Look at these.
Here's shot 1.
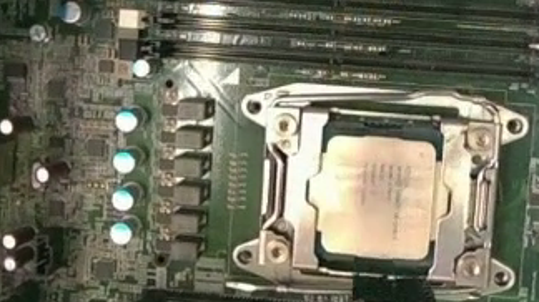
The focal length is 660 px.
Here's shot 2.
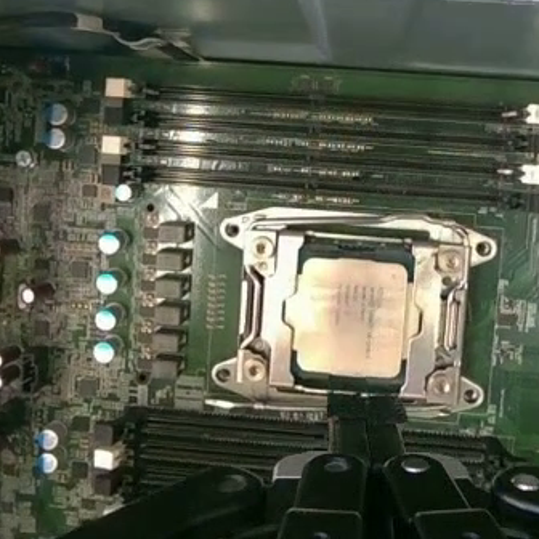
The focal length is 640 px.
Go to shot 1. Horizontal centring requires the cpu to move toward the left.
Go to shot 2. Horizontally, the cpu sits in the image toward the right.
